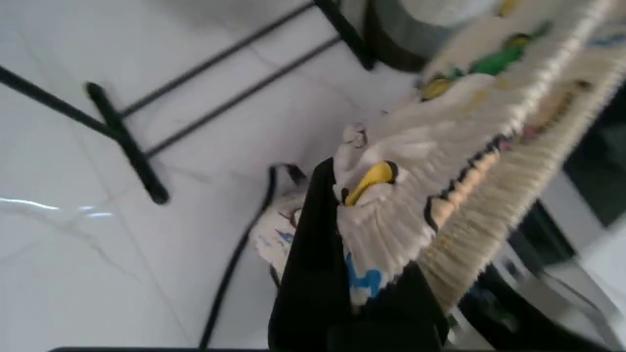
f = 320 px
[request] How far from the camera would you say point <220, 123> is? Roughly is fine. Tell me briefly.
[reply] Close to 90 cm.
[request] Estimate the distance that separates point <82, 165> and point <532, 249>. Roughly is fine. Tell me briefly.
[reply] About 102 cm apart.
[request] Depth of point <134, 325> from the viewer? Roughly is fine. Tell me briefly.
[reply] 79 cm.
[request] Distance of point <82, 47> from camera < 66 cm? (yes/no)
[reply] no
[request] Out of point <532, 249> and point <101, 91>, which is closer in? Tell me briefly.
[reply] Should be point <532, 249>.
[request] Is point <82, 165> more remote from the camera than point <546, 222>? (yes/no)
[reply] yes
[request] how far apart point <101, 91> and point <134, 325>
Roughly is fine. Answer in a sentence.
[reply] My estimate is 64 cm.
